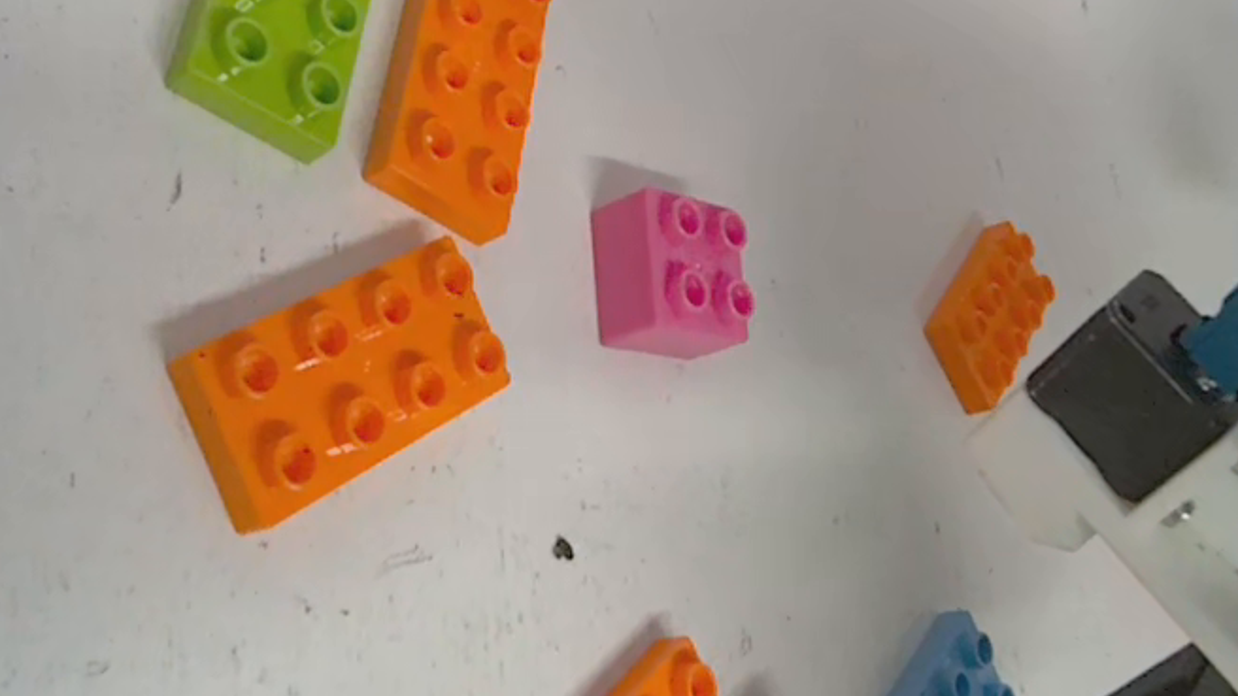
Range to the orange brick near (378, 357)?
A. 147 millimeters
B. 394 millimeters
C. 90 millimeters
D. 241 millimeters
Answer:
D
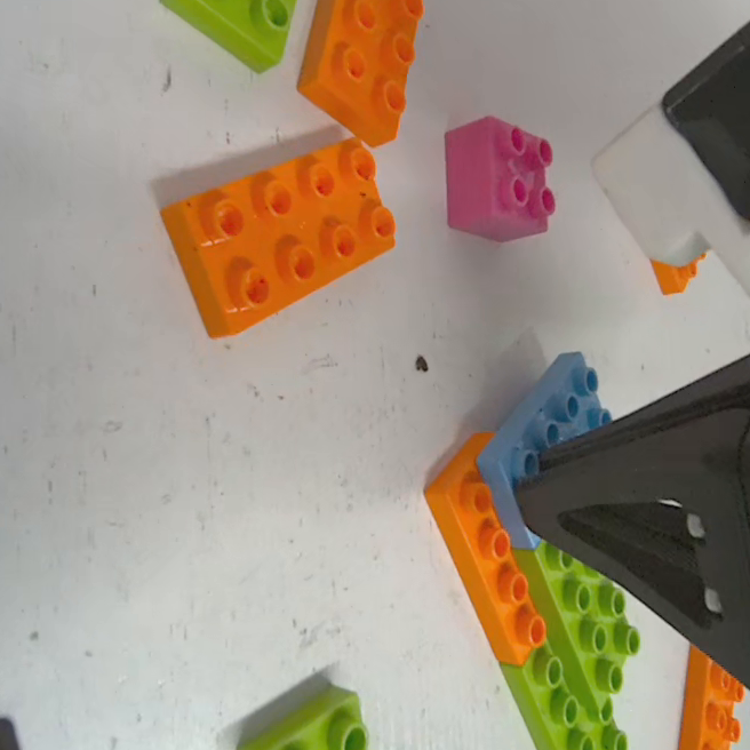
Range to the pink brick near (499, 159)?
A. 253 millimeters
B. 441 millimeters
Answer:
A
